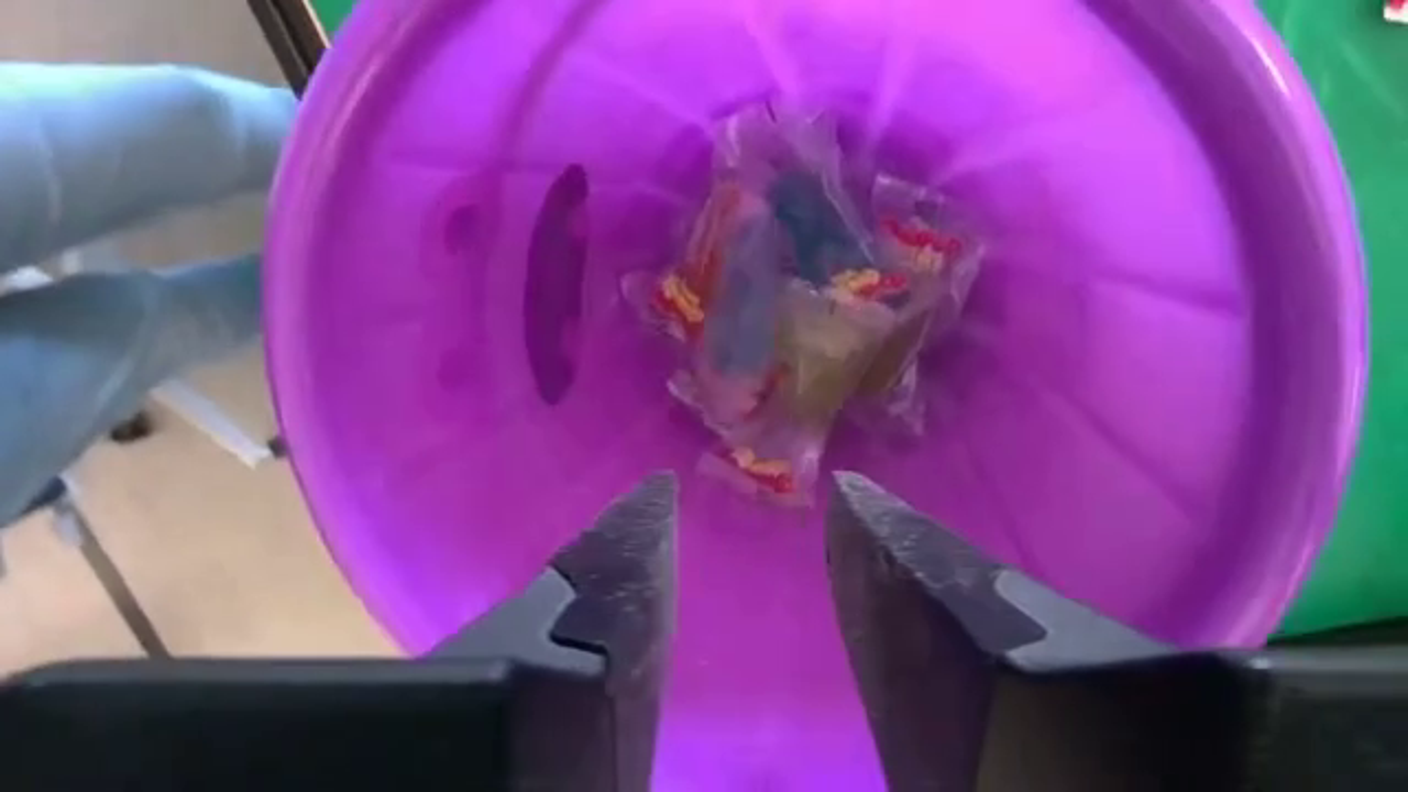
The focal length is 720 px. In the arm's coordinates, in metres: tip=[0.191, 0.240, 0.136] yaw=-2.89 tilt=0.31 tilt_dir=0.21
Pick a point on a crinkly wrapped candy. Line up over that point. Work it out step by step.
Crinkly wrapped candy: at (795, 331)
Going straight down, the gripper lands at: (853, 327)
Error right in the image ≈ -0.017 m
Error up in the image ≈ -0.003 m
Image right, in the arm's axes = (cos(yaw), sin(yaw)) = (cos(-2.89), sin(-2.89)) = (-0.969, -0.249)
Image up, in the arm's axes = (-sin(yaw), cos(yaw)) = (0.249, -0.969)
Move = error right × image right + error up × image up = -0.017 × (-0.969, -0.249) + (-0.003) × (0.249, -0.969) = (0.016, 0.007) m
Goal = tip + move = (0.191, 0.240) + (0.016, 0.007) = (0.207, 0.247) m
Length of the move = √(0.016² + 0.007²) = 0.017 m
Lined up before moving (within 0.02 m)? 0.017 < 0.02, so yes
